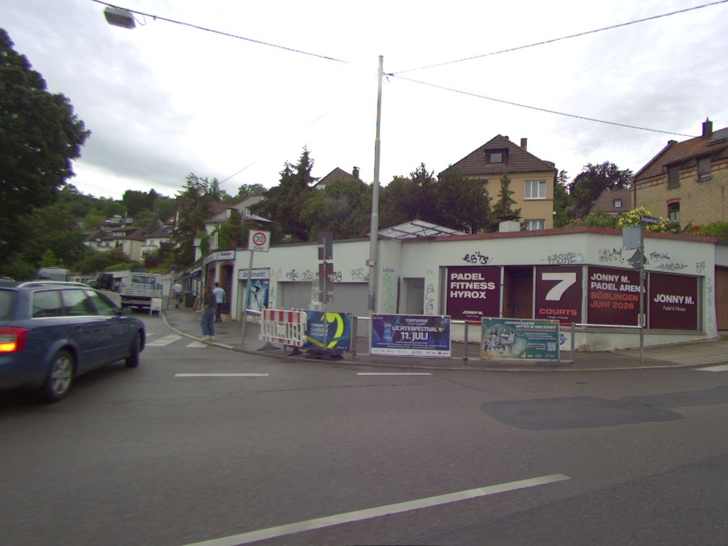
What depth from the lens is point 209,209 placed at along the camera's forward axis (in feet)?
250

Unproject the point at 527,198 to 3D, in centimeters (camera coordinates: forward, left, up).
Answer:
(3338, -1244, 547)

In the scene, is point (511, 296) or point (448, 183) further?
point (448, 183)

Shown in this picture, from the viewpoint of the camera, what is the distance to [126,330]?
26.4ft

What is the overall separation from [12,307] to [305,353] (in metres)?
6.12

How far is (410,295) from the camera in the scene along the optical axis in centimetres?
1722

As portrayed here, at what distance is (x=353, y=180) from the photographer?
26.8 metres

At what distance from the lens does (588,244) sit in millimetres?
12787

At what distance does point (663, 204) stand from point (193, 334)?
36.2 metres

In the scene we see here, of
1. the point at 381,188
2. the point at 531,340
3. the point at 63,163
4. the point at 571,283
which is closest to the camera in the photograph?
the point at 531,340

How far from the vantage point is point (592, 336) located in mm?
12728

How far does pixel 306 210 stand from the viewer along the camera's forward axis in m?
26.7

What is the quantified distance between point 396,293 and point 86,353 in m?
11.1

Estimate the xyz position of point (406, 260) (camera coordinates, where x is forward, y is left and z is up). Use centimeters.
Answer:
(1651, -157, 44)

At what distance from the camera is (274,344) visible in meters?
12.7

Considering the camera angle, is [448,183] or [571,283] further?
[448,183]

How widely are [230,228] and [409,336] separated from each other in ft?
55.9

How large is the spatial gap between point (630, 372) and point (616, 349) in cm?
386

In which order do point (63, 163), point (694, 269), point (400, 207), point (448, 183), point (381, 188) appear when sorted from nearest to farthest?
point (694, 269), point (448, 183), point (400, 207), point (381, 188), point (63, 163)

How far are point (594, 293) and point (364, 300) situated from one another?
25.5ft

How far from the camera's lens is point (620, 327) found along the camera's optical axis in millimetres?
13136

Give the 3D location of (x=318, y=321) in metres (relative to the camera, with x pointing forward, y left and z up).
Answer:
(11.03, 1.10, -1.14)

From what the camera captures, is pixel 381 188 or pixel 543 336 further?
pixel 381 188
